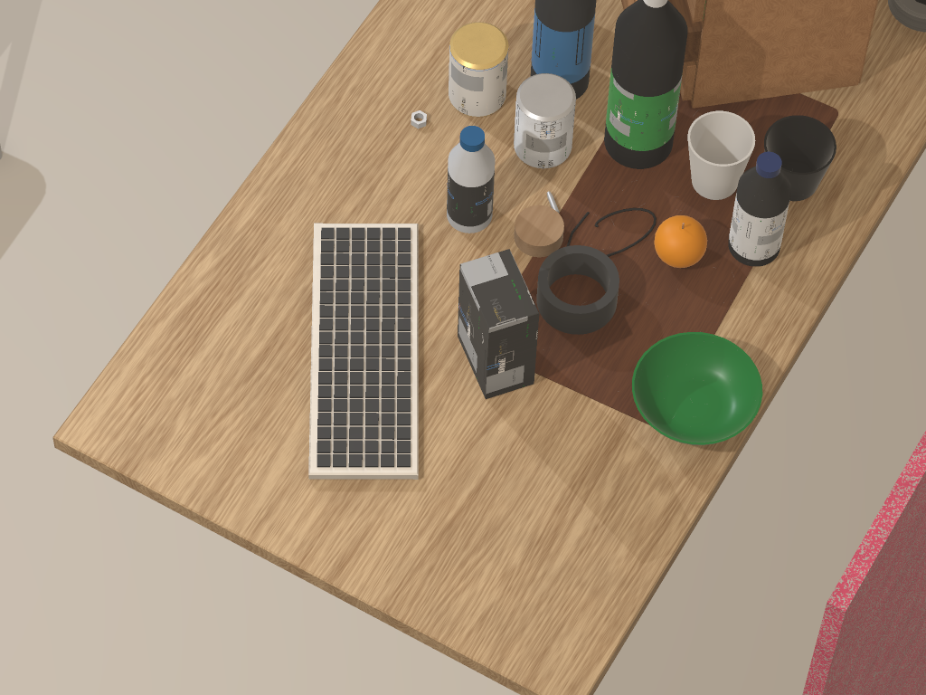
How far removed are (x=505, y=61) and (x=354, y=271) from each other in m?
0.34

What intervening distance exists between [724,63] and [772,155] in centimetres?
22.8

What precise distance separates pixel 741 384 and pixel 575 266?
25.8 cm

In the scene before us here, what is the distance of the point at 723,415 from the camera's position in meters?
3.71

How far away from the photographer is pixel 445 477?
367.0 centimetres

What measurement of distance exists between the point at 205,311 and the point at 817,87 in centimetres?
84.5

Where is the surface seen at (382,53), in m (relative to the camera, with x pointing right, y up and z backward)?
(-0.104, 0.380, -3.994)

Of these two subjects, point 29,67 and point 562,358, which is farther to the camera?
point 29,67

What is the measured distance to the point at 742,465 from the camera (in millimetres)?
4743

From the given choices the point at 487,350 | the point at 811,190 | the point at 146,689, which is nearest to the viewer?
the point at 487,350

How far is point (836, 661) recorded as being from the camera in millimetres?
3110

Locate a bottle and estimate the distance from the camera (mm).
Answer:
(470,182), 3756 mm

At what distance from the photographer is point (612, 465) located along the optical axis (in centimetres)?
368.3

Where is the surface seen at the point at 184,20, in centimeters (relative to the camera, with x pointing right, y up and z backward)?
(-46.6, 54.8, -516.7)

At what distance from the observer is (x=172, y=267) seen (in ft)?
16.11

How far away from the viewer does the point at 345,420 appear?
3.69 meters

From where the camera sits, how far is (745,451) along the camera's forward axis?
4756 mm

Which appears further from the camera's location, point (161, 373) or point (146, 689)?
point (146, 689)
